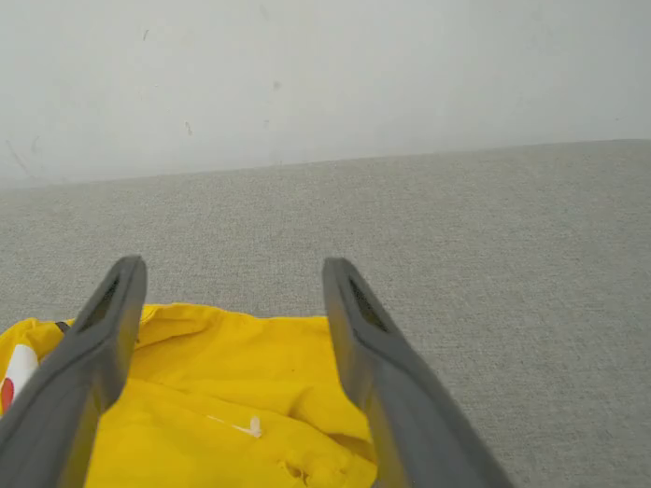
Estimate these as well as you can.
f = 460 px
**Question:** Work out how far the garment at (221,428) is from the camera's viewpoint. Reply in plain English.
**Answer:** The depth is 22.2 cm.

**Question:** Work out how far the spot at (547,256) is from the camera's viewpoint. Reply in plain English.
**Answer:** The depth is 36.1 cm.

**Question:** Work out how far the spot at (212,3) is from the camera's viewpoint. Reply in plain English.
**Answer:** The depth is 50.8 cm.

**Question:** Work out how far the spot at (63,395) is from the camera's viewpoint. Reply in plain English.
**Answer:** The depth is 7.0 cm.

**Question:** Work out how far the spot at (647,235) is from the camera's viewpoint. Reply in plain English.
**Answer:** The depth is 38.5 cm.

